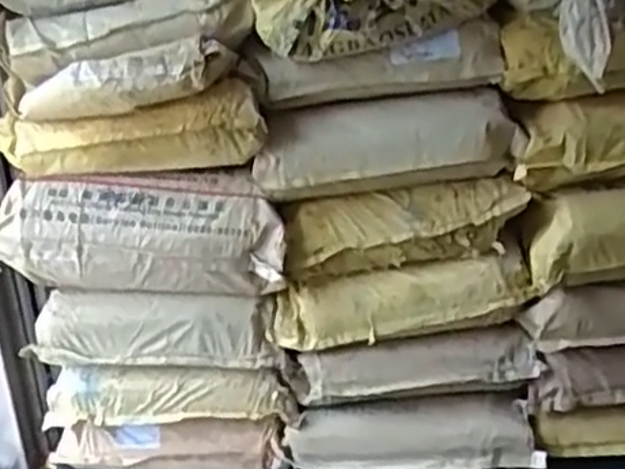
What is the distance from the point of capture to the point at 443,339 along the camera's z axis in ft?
4.490

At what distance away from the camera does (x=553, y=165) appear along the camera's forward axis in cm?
125.5

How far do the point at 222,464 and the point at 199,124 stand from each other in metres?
0.597

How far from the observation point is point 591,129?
4.067 ft

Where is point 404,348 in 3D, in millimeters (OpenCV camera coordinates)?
(148, 183, 1379)

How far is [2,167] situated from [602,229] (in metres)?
0.918

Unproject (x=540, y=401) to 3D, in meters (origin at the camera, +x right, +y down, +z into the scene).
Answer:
(0.368, 0.269, 1.393)

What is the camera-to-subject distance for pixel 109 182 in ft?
4.233

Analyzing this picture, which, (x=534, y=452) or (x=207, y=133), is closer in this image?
(x=207, y=133)

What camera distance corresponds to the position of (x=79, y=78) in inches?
46.72

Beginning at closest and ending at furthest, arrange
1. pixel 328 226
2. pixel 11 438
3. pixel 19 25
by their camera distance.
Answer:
pixel 19 25 → pixel 328 226 → pixel 11 438

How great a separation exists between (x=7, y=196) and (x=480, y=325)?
76.9 cm

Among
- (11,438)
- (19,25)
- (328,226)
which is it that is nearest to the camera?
(19,25)

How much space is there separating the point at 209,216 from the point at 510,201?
1.510 feet

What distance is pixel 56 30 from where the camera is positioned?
1203 millimetres

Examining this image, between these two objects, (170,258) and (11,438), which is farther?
(11,438)

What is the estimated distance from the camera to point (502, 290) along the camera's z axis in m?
1.335

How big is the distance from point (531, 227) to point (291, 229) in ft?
1.253

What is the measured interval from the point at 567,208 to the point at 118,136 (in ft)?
2.203

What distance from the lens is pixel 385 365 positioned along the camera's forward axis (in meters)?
1.383

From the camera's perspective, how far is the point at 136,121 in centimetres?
123.3

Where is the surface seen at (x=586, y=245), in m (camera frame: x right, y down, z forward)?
(0.408, 0.015, 1.266)

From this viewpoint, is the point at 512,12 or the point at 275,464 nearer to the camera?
the point at 512,12
